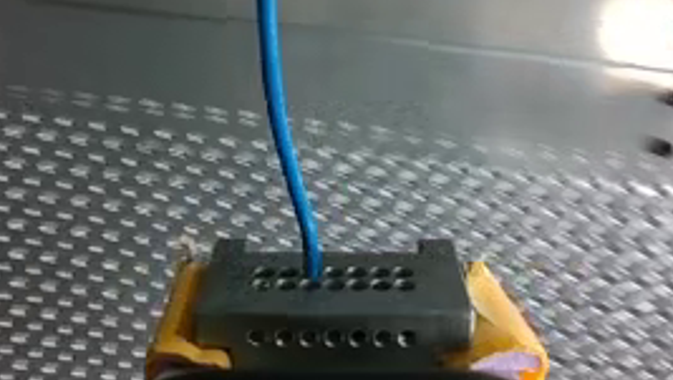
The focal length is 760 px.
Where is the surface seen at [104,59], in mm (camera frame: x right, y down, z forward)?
(-138, -78, 447)

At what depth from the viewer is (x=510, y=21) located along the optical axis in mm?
437

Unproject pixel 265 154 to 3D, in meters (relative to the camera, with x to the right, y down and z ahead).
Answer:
(-0.043, -0.022, 0.463)

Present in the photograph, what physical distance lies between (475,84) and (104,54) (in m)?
0.22

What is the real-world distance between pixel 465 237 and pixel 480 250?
1.3cm

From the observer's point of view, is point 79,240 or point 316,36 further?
point 79,240

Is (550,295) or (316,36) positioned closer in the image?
(316,36)

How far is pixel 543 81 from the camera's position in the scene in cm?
44.7

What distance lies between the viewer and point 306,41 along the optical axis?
1.450 feet

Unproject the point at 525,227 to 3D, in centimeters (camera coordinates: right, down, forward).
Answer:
(11.7, 2.3, 47.3)

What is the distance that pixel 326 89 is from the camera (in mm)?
450

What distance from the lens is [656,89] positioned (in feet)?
1.47

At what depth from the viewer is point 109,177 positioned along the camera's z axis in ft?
1.54

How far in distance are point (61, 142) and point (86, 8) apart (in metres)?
0.08

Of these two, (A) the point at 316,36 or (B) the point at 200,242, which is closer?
(A) the point at 316,36

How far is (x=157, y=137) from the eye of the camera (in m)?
0.46

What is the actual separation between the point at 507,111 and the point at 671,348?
0.19 metres

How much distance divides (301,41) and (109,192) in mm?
153

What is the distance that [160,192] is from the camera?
18.56 inches

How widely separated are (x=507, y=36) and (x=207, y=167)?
19.5 cm

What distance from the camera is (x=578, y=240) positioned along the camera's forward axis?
47.5 centimetres
